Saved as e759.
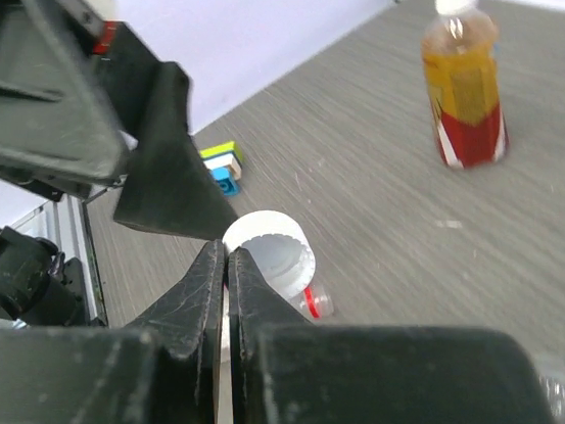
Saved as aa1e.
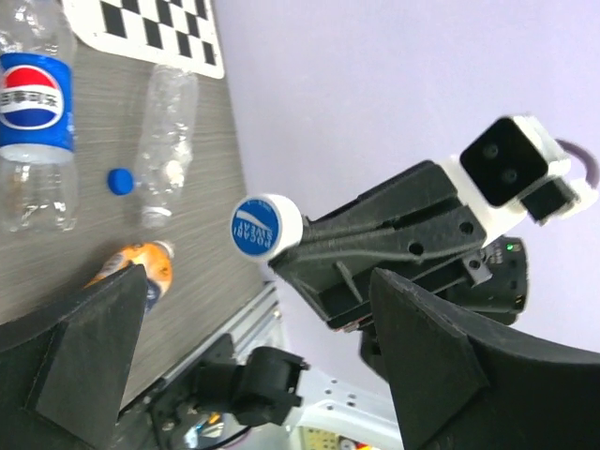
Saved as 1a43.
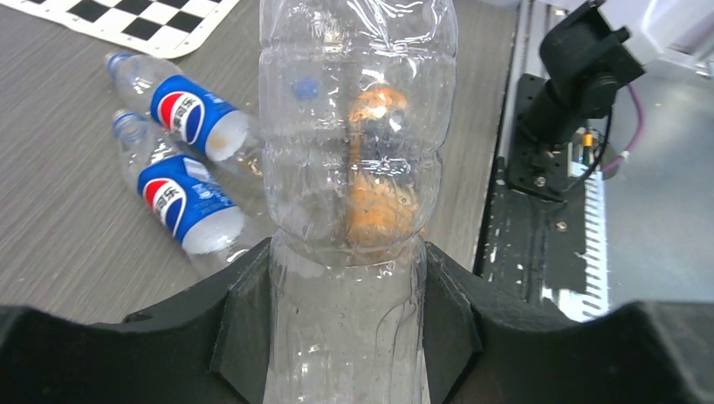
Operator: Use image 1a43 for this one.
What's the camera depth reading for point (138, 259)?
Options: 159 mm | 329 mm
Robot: 329 mm
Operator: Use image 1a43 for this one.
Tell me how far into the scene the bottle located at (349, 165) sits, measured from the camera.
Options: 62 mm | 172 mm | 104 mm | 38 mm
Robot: 104 mm
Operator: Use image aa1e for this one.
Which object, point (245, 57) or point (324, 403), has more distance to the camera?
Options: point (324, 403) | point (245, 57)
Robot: point (245, 57)
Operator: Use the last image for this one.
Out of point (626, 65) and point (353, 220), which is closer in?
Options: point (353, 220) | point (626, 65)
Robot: point (353, 220)
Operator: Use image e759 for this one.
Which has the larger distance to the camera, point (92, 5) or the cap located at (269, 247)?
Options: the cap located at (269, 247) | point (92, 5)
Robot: point (92, 5)
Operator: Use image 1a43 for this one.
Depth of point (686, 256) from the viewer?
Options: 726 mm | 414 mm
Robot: 414 mm
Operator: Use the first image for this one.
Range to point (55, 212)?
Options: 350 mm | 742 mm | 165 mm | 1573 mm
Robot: 742 mm
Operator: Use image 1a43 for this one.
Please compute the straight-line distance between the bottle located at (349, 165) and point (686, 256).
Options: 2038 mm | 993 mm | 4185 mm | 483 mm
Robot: 483 mm
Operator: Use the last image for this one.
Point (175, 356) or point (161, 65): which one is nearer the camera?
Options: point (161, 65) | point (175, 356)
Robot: point (175, 356)
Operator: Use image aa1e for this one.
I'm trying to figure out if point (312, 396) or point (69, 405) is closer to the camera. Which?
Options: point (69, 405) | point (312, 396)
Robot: point (69, 405)
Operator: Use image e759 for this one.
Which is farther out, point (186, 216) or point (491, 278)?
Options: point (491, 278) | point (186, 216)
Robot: point (491, 278)
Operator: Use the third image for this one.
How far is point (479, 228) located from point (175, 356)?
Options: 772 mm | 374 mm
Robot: 374 mm
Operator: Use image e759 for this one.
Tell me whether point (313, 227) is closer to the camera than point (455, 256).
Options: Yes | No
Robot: No
